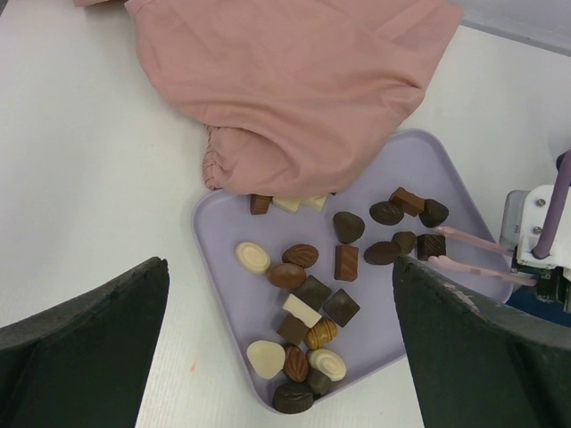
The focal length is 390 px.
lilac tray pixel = (423, 169)
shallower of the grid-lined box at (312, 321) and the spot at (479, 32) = no grid-lined box visible
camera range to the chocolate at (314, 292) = 36.8 cm
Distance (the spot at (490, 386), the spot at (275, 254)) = 31.4 cm
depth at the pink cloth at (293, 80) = 40.8 cm
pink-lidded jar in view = no
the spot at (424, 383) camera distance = 11.6 cm
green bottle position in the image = not in view
